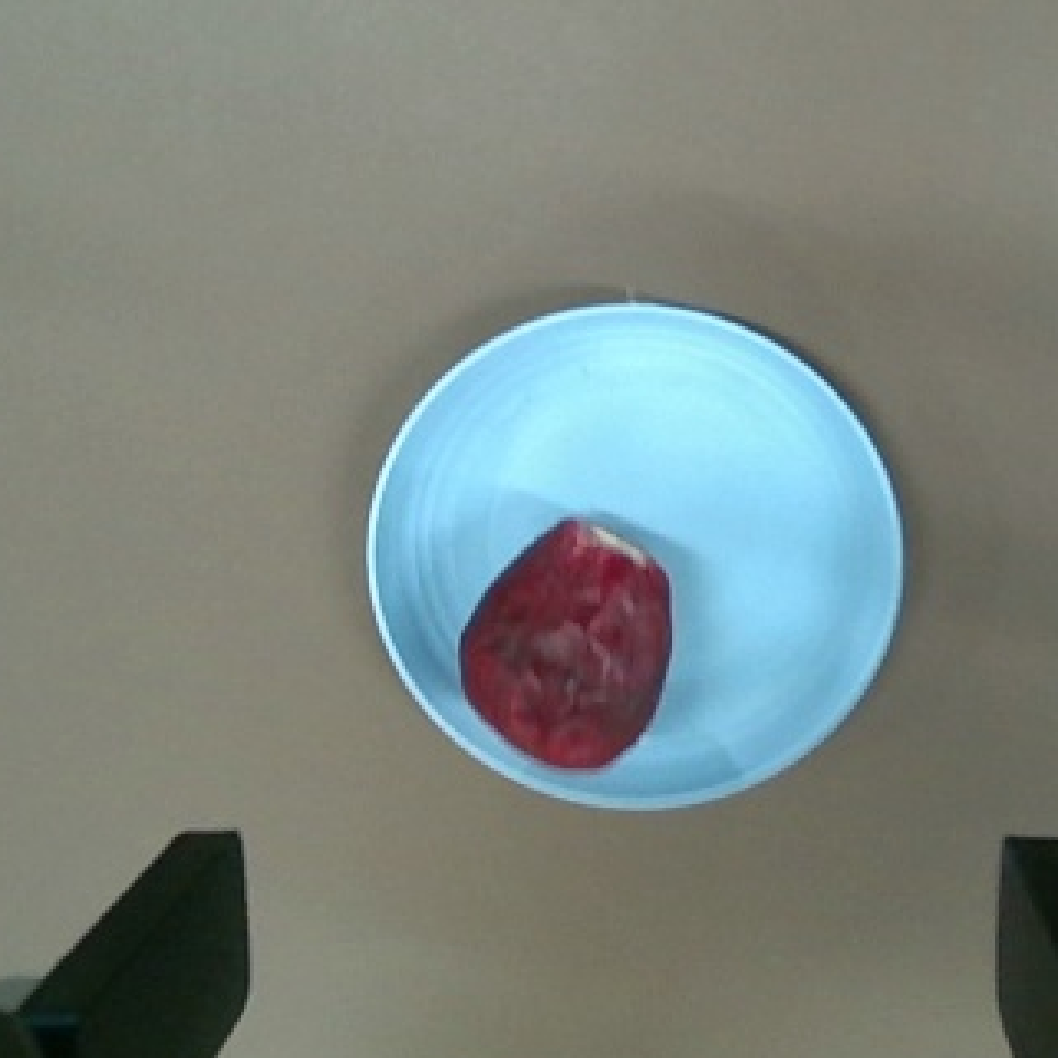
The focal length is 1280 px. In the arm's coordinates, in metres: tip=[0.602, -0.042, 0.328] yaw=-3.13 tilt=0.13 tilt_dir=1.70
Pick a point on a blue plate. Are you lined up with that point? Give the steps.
Blue plate: pixel (660, 423)
Spot straight below the gripper: (662, 408)
Offset right in the image ≈ -0.001 m
Offset up in the image ≈ -0.006 m
Image right, in the arm's axes = (cos(yaw), sin(yaw)) = (cos(-3.13), sin(-3.13)) = (-1.000, -0.012)
Image up, in the arm's axes = (-sin(yaw), cos(yaw)) = (0.012, -1.000)
Move = offset right · image right + offset up · image up = -0.001 · (-1.000, -0.012) + (-0.006) · (0.012, -1.000) = (0.001, 0.006) m
Goal = tip + move = (0.602, -0.042) + (0.001, 0.006) = (0.603, -0.036) m
Length of the move = √(0.001² + 0.006²) = 0.006 m
Lined up (within 0.02 m)? 0.006 < 0.02, so yes
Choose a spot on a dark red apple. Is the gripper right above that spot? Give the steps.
Dark red apple: pixel (565, 647)
Spot straight below the gripper: (662, 408)
Offset right in the image ≈ -0.035 m
Offset up in the image ≈ -0.073 m
Image right, in the arm's axes = (cos(yaw), sin(yaw)) = (cos(-3.13), sin(-3.13)) = (-1.000, -0.012)
Image up, in the arm's axes = (-sin(yaw), cos(yaw)) = (0.012, -1.000)
Move = offset right · image right + offset up · image up = -0.035 · (-1.000, -0.012) + (-0.073) · (0.012, -1.000) = (0.034, 0.073) m
Goal = tip + move = (0.602, -0.042) + (0.034, 0.073) = (0.636, 0.031) m
Length of the move = √(0.034² + 0.073²) = 0.081 m
Lined up (within 0.02 m)? 0.081 ≥ 0.02, so no
